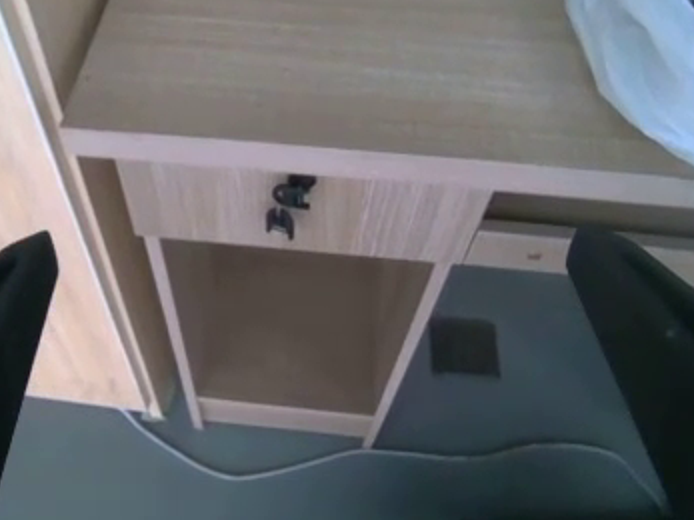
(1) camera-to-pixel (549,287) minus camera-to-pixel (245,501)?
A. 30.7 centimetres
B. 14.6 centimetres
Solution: A.
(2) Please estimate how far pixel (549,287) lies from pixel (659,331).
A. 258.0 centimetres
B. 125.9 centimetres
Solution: B.
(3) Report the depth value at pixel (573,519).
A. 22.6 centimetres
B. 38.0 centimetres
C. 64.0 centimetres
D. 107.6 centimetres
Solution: D.
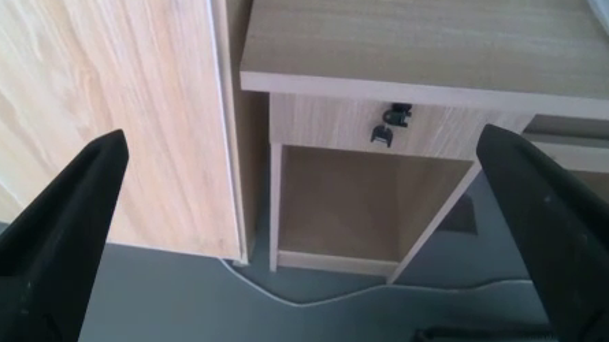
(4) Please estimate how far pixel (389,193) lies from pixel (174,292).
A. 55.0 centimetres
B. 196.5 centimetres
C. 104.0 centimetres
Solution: A.
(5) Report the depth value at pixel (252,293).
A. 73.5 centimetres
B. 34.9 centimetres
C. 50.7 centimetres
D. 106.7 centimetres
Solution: D.
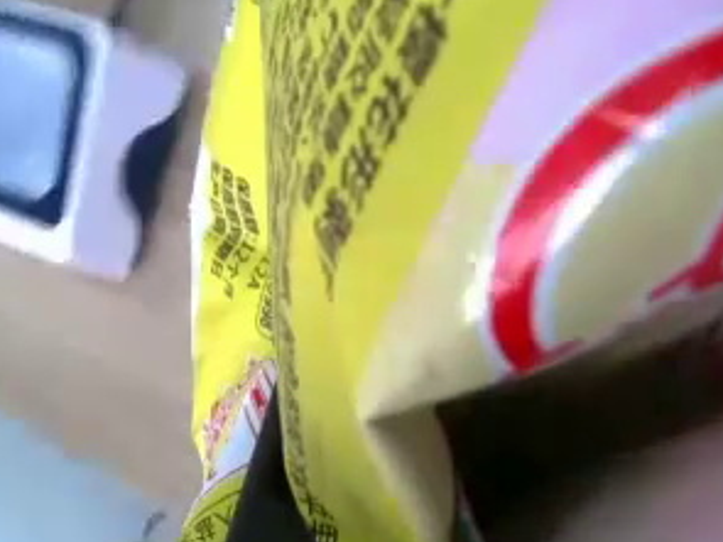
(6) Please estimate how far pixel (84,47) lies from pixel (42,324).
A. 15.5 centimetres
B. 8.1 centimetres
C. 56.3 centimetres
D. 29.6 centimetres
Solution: A.
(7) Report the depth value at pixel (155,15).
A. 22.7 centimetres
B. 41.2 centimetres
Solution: B.
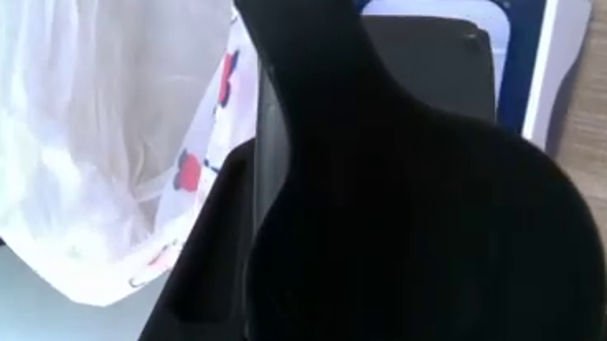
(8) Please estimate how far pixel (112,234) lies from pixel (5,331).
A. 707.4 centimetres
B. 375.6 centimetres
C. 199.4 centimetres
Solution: C.
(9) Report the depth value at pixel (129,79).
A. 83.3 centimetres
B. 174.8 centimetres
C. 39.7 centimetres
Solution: C.
